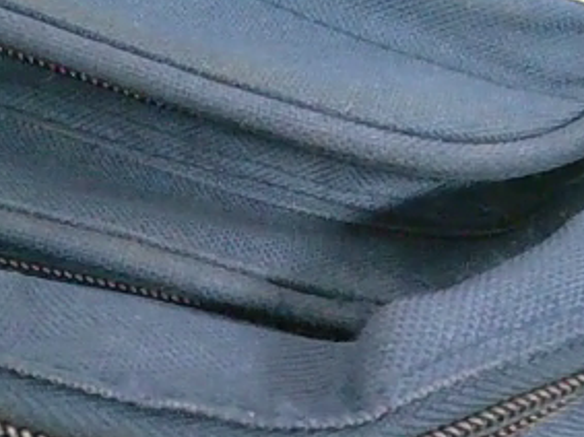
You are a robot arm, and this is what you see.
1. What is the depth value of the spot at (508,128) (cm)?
13.4 cm.
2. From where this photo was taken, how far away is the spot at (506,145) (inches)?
Around 5.2 in.
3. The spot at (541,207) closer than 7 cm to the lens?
nope
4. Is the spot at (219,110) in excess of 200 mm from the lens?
nope
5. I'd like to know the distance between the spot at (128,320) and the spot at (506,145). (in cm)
Approximately 7.1 cm.
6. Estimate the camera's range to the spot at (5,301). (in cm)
8.9 cm.
